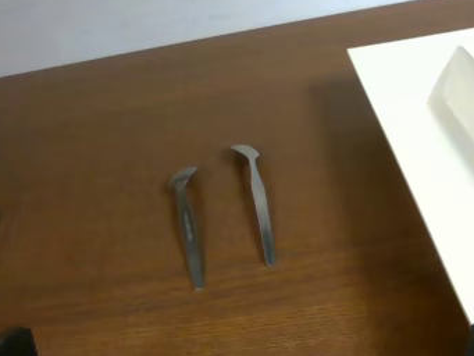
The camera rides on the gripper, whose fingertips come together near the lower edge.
Q1. How far in the gripper's pointing direction does the dull metal spoon at (242, 148) lie beyond the fingertips (millimeters)?
A1. ~294 mm

Q2. Is the closest approach of the TCP's axis to the dull metal spoon at (242, 148) within 40 mm?
A2. no

